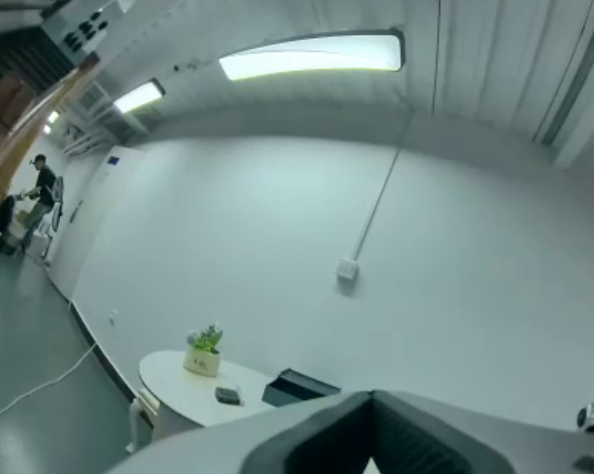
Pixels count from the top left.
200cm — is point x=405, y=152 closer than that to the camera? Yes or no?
Yes

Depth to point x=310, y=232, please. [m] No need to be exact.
1.26m

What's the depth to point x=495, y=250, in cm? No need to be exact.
82cm

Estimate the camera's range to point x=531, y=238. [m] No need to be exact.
0.77m

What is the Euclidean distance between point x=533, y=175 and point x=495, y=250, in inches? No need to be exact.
24in

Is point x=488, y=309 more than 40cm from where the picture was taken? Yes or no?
Yes

